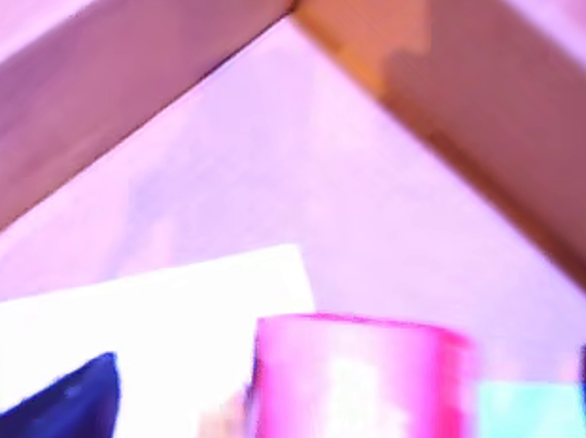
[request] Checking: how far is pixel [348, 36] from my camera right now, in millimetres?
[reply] That's 251mm.
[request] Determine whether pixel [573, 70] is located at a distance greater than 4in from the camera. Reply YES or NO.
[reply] YES.
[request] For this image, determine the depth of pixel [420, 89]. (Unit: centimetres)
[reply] That's 24.3cm.
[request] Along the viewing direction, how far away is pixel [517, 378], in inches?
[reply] I'd estimate 9.1in.
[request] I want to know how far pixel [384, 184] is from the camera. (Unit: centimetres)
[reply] It's 24.8cm away.
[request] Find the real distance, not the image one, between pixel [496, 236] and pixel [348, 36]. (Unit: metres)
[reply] It comes to 0.073m.
